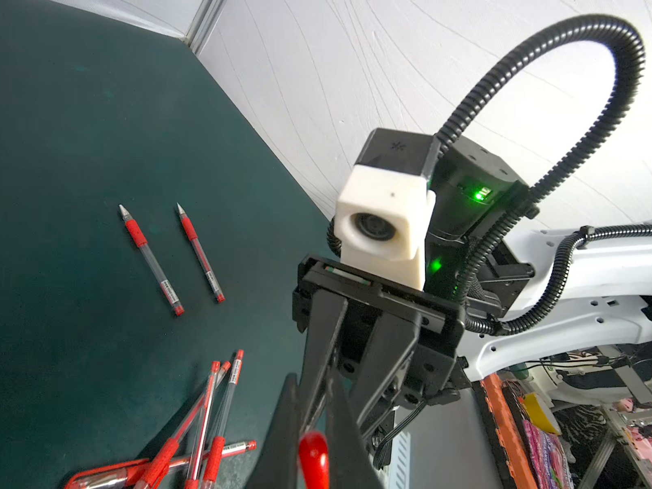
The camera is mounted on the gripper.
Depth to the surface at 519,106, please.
Depth: 0.531 m.

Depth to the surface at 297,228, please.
Depth: 0.548 m.

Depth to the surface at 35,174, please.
Depth: 0.250 m.

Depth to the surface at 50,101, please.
Depth: 0.299 m.

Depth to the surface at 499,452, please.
Depth: 0.615 m.

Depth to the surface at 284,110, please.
Depth: 0.665 m.

